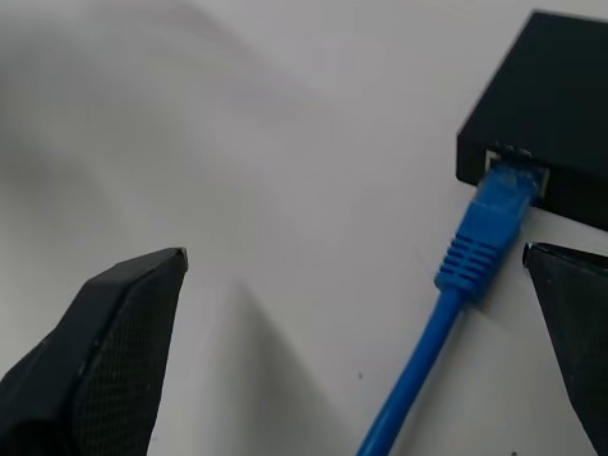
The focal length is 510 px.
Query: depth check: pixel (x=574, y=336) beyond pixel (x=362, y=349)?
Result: No.
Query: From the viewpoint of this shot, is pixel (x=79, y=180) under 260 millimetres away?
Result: Yes.
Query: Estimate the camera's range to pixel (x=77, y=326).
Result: Around 68 millimetres.
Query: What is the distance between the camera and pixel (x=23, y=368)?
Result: Around 63 millimetres.
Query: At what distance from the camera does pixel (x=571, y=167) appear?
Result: Around 108 millimetres.
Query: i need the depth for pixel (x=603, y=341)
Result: Around 73 millimetres.
